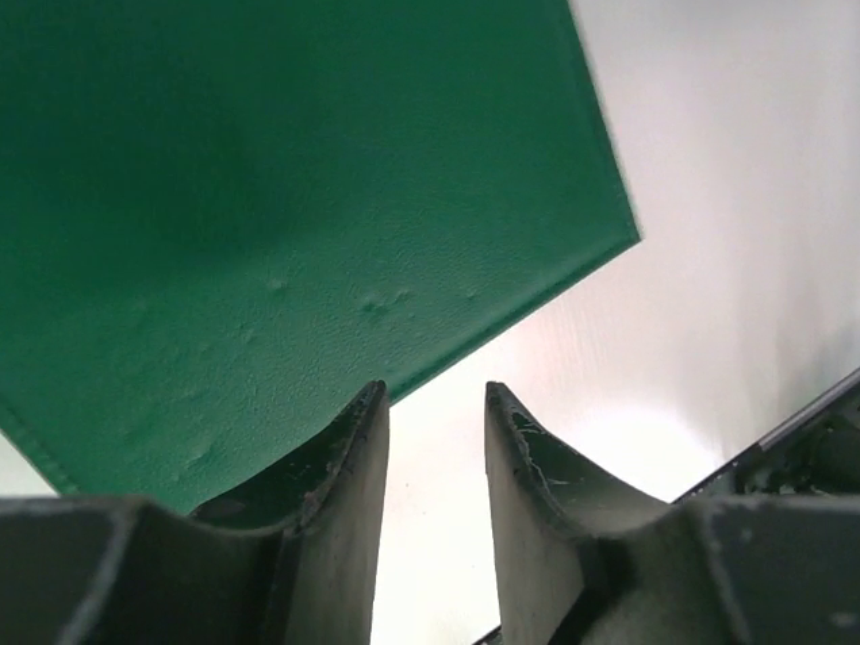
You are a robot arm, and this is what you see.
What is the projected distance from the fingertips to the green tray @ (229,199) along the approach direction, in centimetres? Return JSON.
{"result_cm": 5.6}

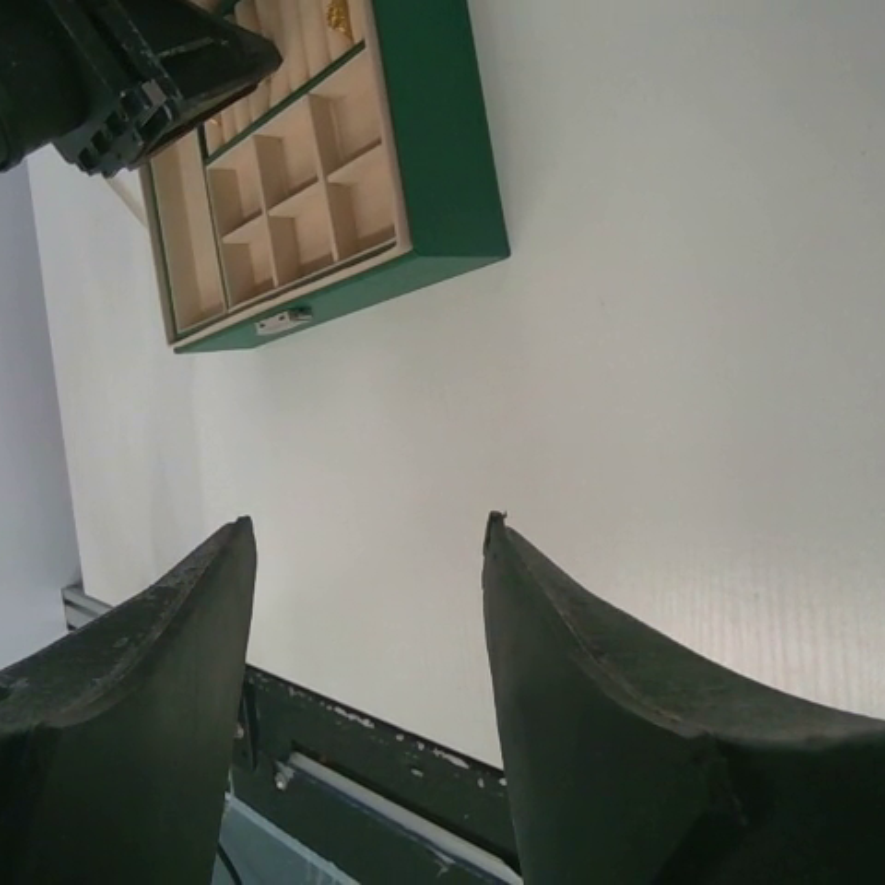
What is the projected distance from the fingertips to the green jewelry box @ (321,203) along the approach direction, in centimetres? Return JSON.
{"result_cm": 24.7}

